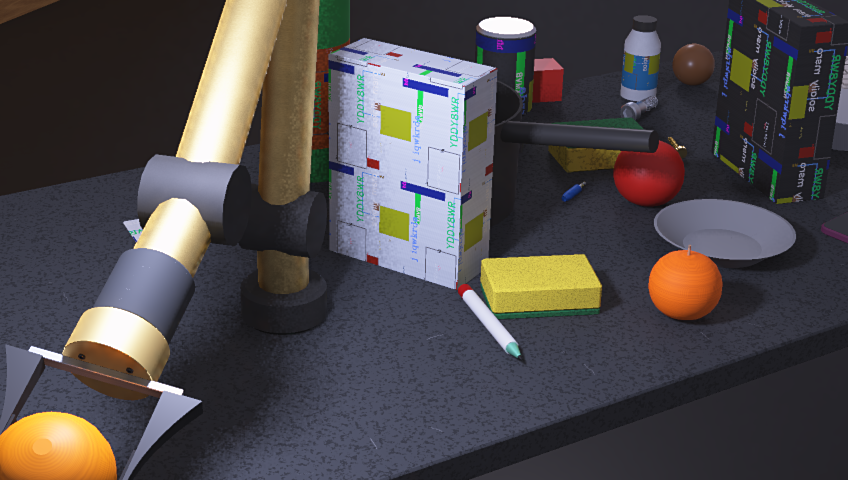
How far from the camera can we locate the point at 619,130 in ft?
4.66

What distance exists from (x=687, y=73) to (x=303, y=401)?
0.90 m

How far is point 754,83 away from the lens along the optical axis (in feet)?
5.33

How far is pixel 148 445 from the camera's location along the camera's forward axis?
0.94 metres

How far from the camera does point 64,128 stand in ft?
12.92

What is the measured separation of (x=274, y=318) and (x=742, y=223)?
1.727 ft

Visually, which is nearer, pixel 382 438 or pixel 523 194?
pixel 382 438

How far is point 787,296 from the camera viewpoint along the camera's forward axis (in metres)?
1.42

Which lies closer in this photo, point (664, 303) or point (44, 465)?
point (44, 465)

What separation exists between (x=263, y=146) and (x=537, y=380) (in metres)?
0.31

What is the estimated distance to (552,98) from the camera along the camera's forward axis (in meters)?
1.88

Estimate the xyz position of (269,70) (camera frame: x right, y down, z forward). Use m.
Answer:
(-0.133, -0.146, 1.264)

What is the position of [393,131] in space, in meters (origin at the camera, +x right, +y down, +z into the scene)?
(-0.029, -0.102, 1.381)

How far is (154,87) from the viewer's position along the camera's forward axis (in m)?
4.24

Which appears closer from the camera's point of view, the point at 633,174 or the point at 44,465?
the point at 44,465

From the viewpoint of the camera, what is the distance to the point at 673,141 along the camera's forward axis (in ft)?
5.71

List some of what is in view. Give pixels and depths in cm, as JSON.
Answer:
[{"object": "ball", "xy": [693, 64], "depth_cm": 191.2}, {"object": "plate", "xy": [725, 231], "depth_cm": 153.4}]

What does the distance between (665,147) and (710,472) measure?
1.15 m
